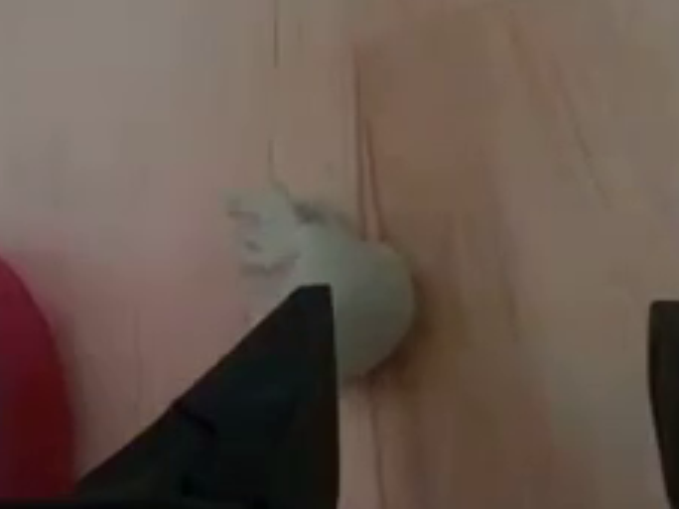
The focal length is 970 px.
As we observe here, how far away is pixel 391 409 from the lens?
13.5 cm

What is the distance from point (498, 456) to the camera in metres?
0.13

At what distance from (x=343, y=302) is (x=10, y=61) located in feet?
0.35

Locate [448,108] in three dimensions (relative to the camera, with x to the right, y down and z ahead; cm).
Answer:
(1.7, -2.2, 14.5)

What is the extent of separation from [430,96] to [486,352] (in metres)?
0.04

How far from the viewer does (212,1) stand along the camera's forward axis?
175 millimetres

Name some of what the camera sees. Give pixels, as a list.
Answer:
- whitish skull (352, 284)

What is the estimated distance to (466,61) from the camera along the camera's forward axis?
146 millimetres

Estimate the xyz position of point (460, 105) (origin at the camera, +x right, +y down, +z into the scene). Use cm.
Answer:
(1.8, -2.3, 14.4)

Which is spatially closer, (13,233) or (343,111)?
(343,111)

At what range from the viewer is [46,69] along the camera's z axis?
0.623ft

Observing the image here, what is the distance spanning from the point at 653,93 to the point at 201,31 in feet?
0.27

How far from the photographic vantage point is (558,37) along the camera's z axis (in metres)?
0.14

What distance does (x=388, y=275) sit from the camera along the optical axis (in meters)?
0.13

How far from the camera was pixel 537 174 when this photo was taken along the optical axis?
0.14 meters

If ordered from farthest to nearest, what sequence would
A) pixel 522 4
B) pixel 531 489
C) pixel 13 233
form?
pixel 13 233, pixel 522 4, pixel 531 489

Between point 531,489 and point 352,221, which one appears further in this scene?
point 352,221

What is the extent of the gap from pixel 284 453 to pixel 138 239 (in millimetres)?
98
